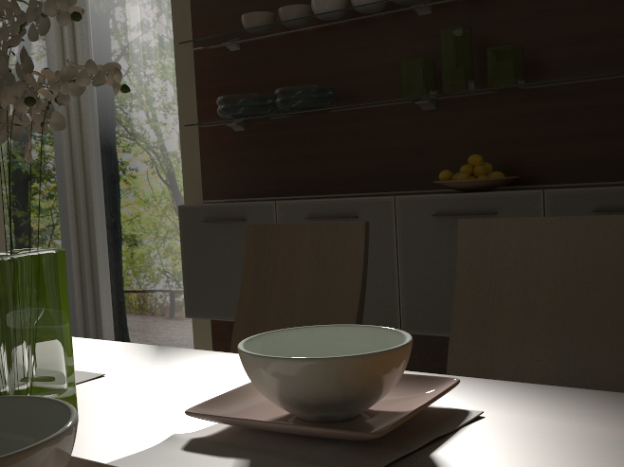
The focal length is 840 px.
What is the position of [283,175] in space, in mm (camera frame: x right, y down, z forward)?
(-145, -288, 4195)

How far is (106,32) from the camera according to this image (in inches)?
200

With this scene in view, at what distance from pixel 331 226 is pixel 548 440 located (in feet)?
3.38

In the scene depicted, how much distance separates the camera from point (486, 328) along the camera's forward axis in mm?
1717

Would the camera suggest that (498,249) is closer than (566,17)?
Yes

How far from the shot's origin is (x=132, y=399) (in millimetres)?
1304

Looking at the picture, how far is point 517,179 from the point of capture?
3500 millimetres

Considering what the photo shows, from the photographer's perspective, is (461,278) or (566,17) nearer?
(461,278)

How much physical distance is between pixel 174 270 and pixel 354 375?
398 cm

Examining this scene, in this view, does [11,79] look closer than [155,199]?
Yes

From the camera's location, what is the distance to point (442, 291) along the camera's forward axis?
11.0ft

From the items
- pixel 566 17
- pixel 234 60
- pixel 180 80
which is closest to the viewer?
pixel 566 17

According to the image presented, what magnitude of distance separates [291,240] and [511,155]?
1.74 meters

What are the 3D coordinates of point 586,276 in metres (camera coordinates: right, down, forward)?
(0.53, 0.08, 1.64)

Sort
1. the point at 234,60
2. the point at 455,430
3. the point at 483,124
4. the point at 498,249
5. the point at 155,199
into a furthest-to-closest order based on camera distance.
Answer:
the point at 155,199 > the point at 234,60 > the point at 483,124 > the point at 498,249 > the point at 455,430

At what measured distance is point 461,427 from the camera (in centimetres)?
108

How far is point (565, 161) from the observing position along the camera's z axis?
338 centimetres

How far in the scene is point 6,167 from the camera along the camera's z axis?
489 centimetres

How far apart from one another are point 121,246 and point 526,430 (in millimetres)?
4353

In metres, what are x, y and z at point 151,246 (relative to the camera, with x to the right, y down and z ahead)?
(-0.96, 0.08, 5.01)

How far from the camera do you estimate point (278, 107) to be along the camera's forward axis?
12.6 ft

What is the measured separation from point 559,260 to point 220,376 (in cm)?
71

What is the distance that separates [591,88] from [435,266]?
2.98 ft
